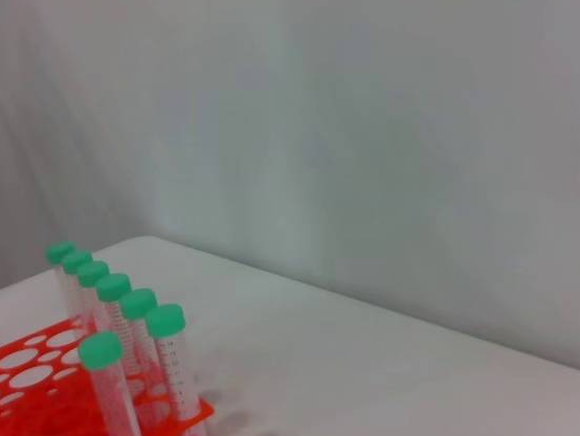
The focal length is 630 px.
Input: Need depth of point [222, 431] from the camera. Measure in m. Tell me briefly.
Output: Somewhere near 0.444 m.
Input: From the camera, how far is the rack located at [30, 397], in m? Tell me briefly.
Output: 0.462 m from the camera.
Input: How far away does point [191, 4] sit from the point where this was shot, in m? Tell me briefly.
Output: It's 0.611 m away.
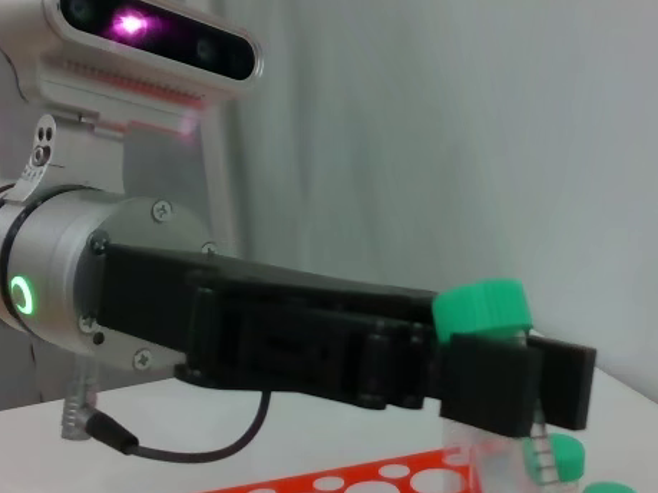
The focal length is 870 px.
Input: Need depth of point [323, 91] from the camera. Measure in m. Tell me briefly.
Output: Somewhere near 1.088 m.
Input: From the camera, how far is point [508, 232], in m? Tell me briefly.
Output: 0.757 m from the camera.
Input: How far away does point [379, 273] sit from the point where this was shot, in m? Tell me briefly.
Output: It's 1.011 m away.
